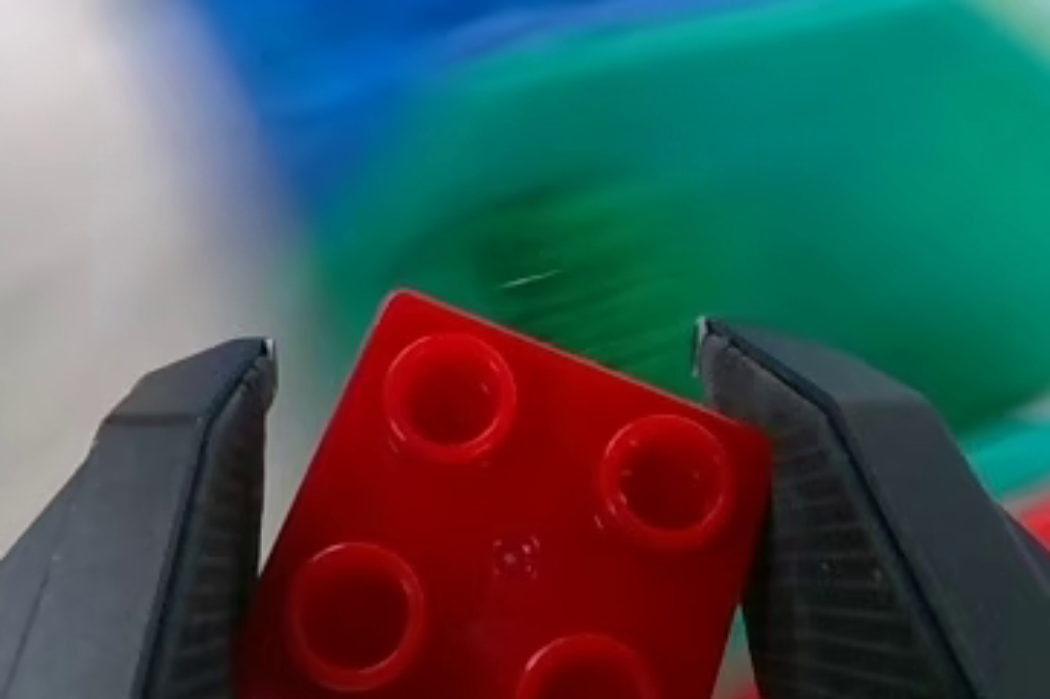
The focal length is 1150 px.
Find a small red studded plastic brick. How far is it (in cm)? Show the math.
Pixel: (511, 581)
Edges: (300, 489), (721, 662)
Size in pixels = √((721 - 300)² + (662 - 489)²) = 455 px
Real size ≈ 3.2 cm
Distance = focal length · real size / size in pixels = 1150 · 3.2 / 455 = 8.1 cm
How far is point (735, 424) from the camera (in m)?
0.083
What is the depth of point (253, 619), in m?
0.081
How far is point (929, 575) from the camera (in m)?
0.063
